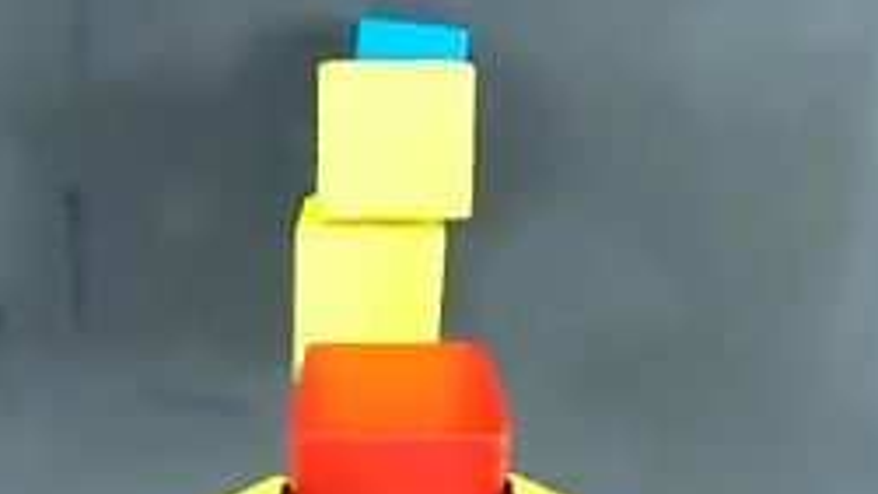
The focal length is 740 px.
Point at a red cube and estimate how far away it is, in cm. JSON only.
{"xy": [397, 467], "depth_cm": 10.0}
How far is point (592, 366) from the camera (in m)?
0.252
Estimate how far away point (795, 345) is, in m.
0.256
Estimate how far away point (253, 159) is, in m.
0.231
